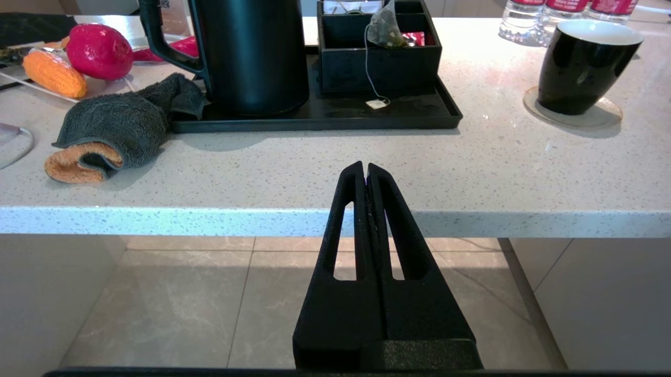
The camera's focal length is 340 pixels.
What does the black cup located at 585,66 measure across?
3.4 in.
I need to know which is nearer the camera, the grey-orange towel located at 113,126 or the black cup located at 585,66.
The grey-orange towel.
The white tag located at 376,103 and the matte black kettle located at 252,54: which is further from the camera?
The white tag.
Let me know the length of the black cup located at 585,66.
4.9 in.
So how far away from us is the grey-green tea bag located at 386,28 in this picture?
17.1 in.
